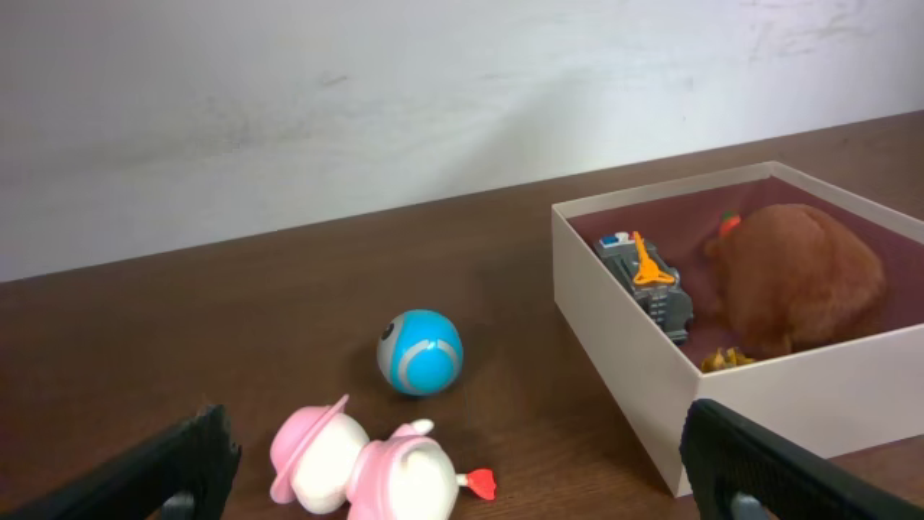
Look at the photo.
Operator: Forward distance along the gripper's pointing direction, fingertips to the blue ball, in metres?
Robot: 0.179
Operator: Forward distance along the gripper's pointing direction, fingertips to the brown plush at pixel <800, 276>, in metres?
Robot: 0.189
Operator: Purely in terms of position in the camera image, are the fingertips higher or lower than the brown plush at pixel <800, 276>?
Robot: lower
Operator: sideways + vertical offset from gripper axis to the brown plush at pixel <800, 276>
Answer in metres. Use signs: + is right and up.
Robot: (0.213, -0.065)
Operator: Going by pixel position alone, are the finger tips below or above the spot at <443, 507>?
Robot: above
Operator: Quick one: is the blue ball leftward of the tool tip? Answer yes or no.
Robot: yes
